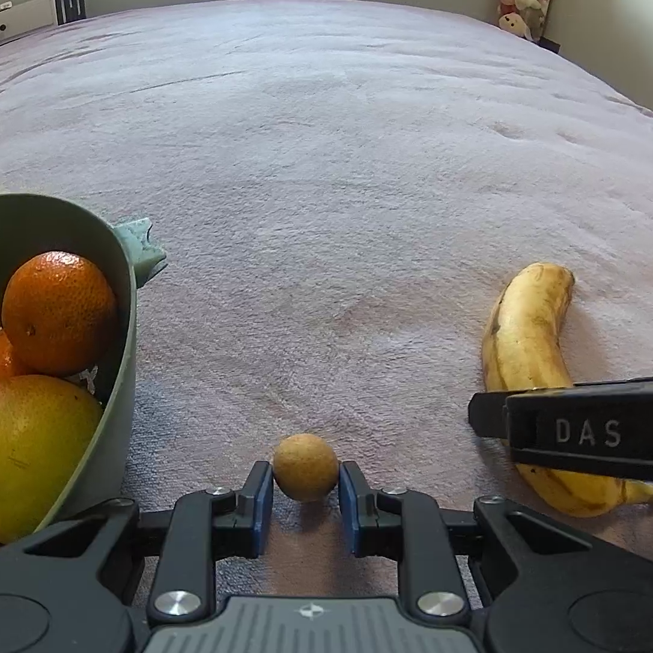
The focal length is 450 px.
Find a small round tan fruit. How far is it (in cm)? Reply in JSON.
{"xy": [306, 467], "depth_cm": 14.7}
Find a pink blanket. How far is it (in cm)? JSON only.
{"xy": [339, 175], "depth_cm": 30.9}
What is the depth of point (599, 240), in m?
0.28
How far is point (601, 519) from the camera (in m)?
0.16
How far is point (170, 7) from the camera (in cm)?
97.2
